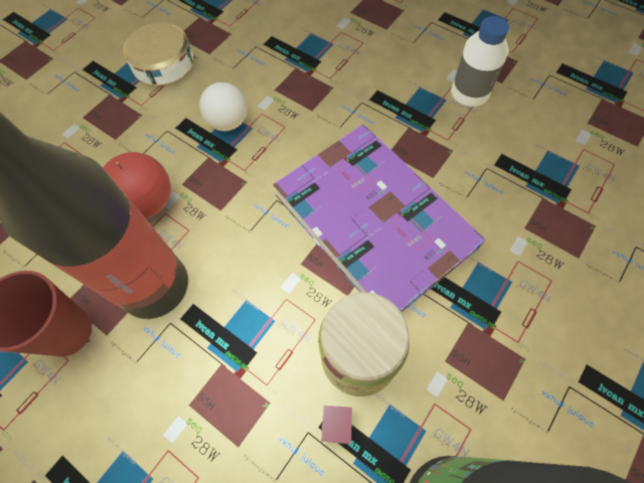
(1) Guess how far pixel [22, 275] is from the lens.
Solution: 15.8 inches.
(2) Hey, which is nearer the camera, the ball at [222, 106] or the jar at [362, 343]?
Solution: The jar.
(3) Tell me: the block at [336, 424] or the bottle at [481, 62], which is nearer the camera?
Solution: The block.
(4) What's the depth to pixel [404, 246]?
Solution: 18.3 inches.
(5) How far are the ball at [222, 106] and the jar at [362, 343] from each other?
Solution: 12.9 inches.
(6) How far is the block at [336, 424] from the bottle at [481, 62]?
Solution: 16.5 inches.
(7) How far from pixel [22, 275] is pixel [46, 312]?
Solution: 2.7 inches.
